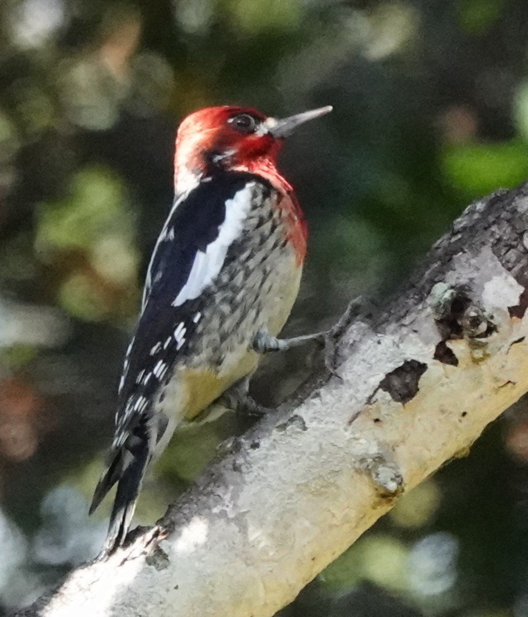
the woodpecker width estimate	0.071 m
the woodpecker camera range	0.566 m
